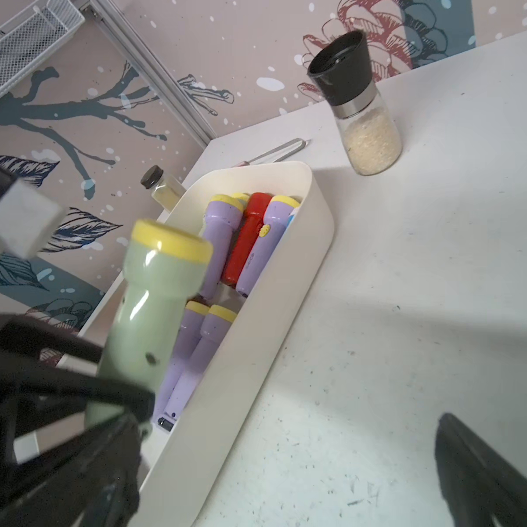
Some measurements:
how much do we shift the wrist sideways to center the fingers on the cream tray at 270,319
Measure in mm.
17 mm to the left
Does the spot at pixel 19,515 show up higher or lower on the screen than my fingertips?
lower
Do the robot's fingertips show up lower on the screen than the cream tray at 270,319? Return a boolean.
true
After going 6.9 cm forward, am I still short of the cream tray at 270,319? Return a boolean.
true
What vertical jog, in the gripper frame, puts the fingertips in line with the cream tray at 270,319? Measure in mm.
75 mm down
